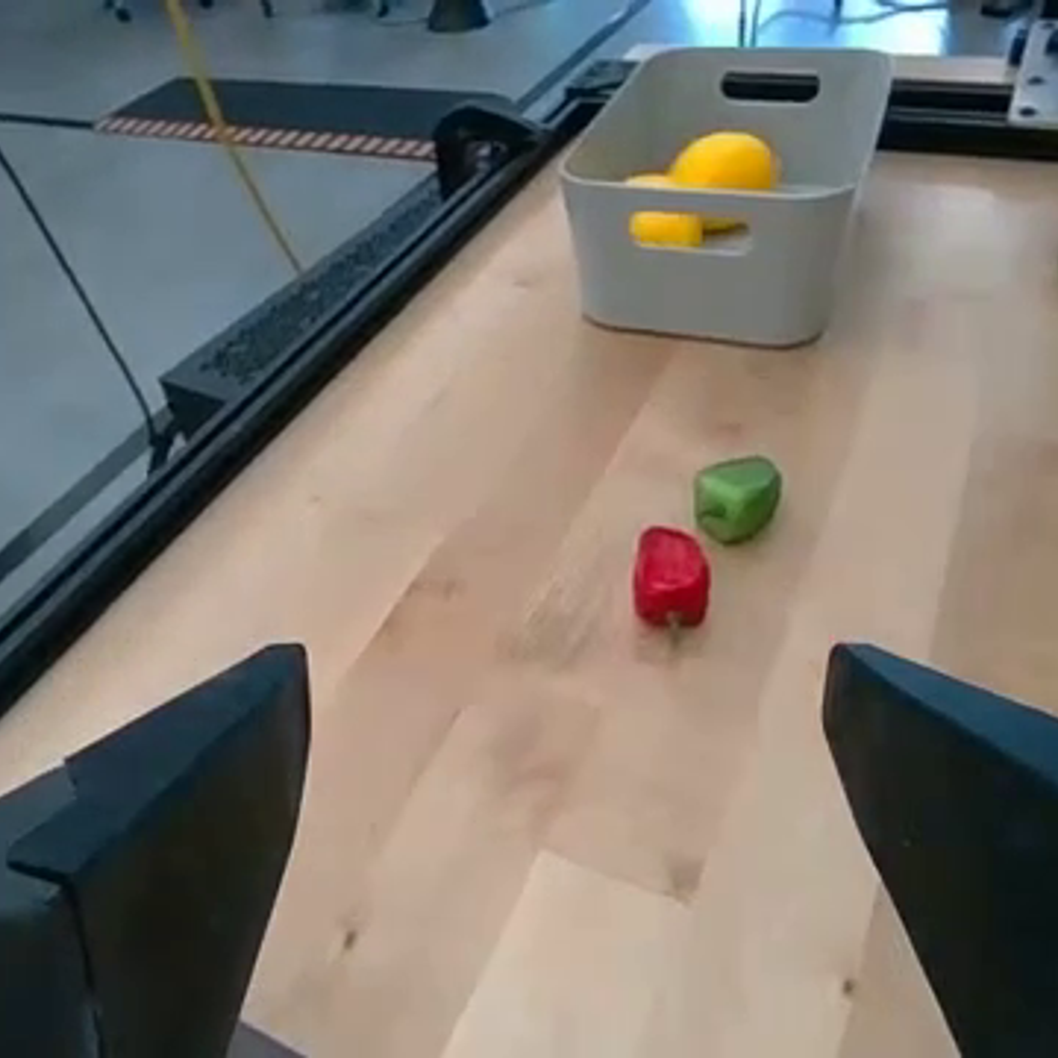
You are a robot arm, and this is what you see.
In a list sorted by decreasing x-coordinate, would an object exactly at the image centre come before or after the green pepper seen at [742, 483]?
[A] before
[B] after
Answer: [B]
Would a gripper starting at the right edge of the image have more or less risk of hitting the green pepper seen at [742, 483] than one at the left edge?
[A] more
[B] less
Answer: [A]
